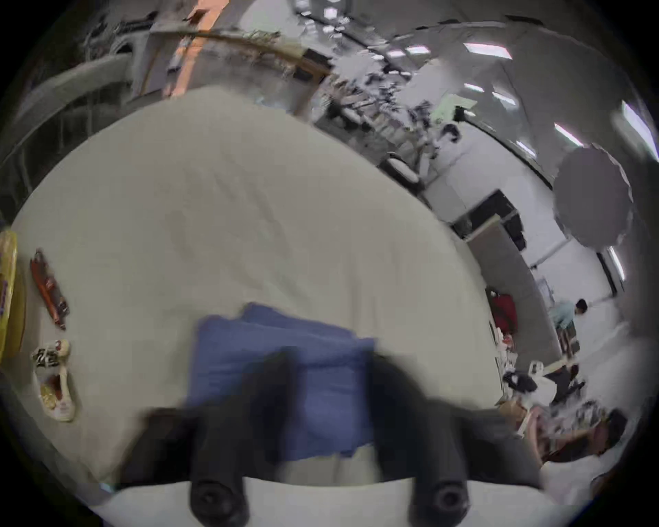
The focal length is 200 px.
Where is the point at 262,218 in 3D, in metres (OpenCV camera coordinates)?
(-0.119, -0.081, 0.325)

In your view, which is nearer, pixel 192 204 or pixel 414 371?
pixel 192 204

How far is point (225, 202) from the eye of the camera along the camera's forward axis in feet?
0.979

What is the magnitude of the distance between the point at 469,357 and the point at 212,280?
0.696 m

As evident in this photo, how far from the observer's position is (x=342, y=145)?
2.778 ft

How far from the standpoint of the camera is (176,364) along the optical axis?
14.8 cm

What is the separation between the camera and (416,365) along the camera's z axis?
33.2 centimetres

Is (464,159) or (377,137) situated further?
(377,137)

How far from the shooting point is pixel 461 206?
2.517 m

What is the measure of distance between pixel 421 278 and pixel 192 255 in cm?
55.4

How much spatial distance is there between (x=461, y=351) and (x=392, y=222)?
473 millimetres

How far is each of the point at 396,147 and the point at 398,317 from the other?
502.2 cm

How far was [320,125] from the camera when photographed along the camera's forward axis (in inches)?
101.86

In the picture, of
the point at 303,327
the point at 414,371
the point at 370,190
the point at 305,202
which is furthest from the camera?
the point at 370,190

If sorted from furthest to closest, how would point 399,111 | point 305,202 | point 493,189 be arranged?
1. point 399,111
2. point 493,189
3. point 305,202

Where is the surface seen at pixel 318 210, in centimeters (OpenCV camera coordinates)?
(-2.5, -12.0, 42.8)

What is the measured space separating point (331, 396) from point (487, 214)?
490.5cm

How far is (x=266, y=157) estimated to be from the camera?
1.444 feet

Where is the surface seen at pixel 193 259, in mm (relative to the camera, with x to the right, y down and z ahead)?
(-182, -7, 221)

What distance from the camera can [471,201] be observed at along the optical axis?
7.772 ft

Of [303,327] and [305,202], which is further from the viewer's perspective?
[305,202]

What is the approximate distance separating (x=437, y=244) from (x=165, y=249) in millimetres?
941

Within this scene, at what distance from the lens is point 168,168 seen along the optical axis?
0.259 meters
